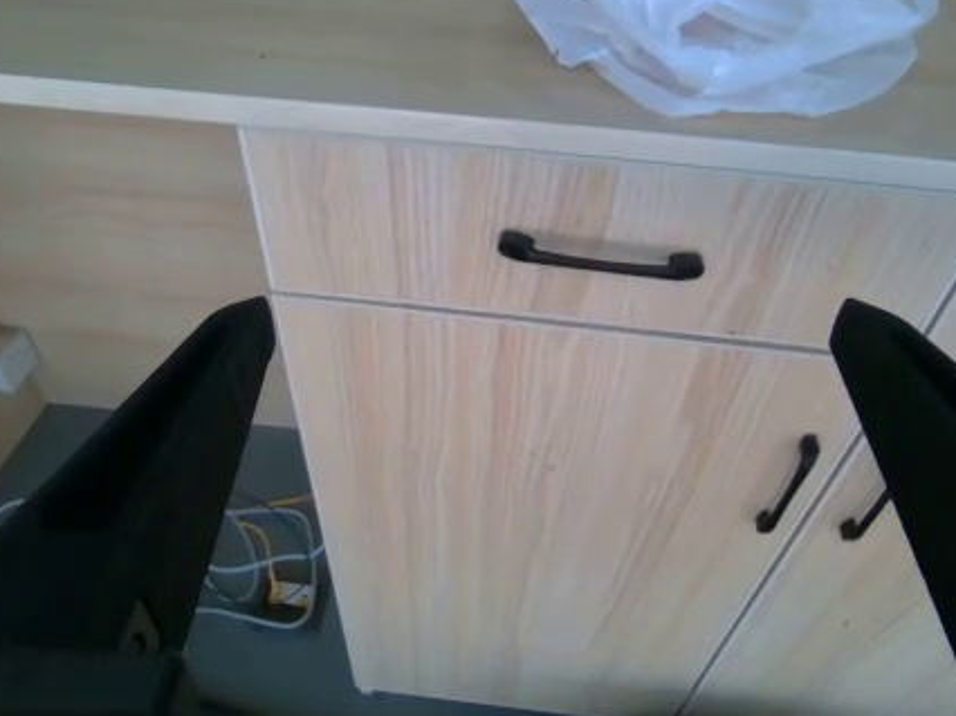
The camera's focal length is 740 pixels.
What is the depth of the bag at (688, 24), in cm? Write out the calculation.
True span ≈ 21.0 cm
Edge pixels: (532, 24), (923, 24)
Span in the image = 923 - 532 = 391 px
Depth = focal length * true span / span in the image = 740 * 21.0 / 391 = 39.7 cm
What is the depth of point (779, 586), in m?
0.723
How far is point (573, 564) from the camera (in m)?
0.729
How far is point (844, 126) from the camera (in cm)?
41.4
